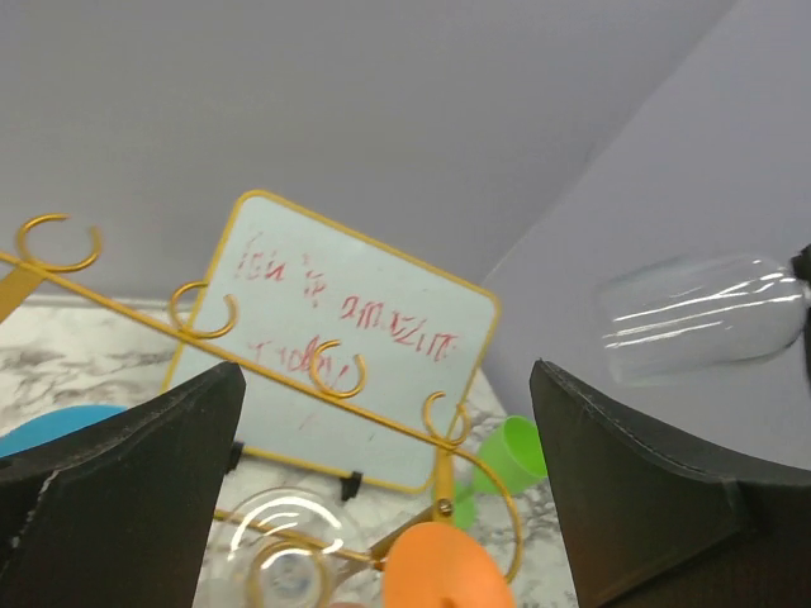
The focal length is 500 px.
In the approach direction, what's the distance between the fingertips and the gold rack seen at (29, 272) in mm? A rough figure will do.
~76 mm
How far apart are the jaw tips and the framed whiteboard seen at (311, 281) in mm? A rough figure will do.
~429 mm
Tell me the sideways distance I'd have to cover to line up with the gold rack. Answer in mm. A rough figure will do.
left 166 mm
